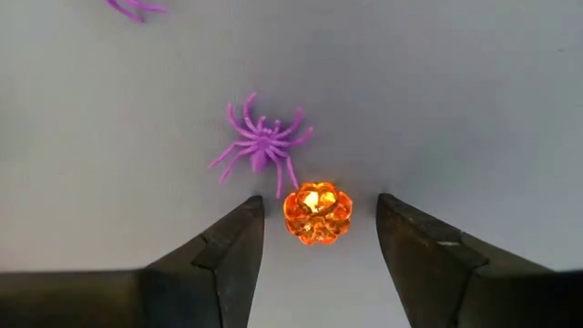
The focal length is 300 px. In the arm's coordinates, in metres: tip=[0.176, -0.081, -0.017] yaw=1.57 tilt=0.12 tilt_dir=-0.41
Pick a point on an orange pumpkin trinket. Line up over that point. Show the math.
Orange pumpkin trinket: at (317, 212)
Spot straight below the gripper: (318, 213)
Error right in the image ≈ -0.001 m
Error up in the image ≈ 0.009 m
Image right, in the arm's axes = (cos(yaw), sin(yaw)) = (cos(1.57), sin(1.57)) = (0.001, 1.000)
Image up, in the arm's axes = (-sin(yaw), cos(yaw)) = (-1.000, 0.001)
Move = error right × image right + error up × image up = -0.001 × (0.001, 1.000) + 0.009 × (-1.000, 0.001) = (-0.009, -0.001) m
Goal = tip + move = (0.176, -0.081) + (-0.009, -0.001) = (0.167, -0.082) m
Length of the move = √((-0.009)² + (-0.001)²) = 0.009 m
Lined up before the move (within 0.02 m)? 0.009 < 0.02, so yes
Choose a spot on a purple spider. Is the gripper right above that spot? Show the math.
Purple spider: at (261, 144)
Spot straight below the gripper: (318, 213)
Error right in the image ≈ -0.018 m
Error up in the image ≈ 0.031 m
Image right, in the arm's axes = (cos(yaw), sin(yaw)) = (cos(1.57), sin(1.57)) = (0.001, 1.000)
Image up, in the arm's axes = (-sin(yaw), cos(yaw)) = (-1.000, 0.001)
Move = error right × image right + error up × image up = -0.018 × (0.001, 1.000) + 0.031 × (-1.000, 0.001) = (-0.031, -0.018) m
Goal = tip + move = (0.176, -0.081) + (-0.031, -0.018) = (0.145, -0.099) m
Length of the move = √((-0.031)² + (-0.018)²) = 0.036 m
Lined up (within 0.02 m)? 0.036 ≥ 0.02, so no
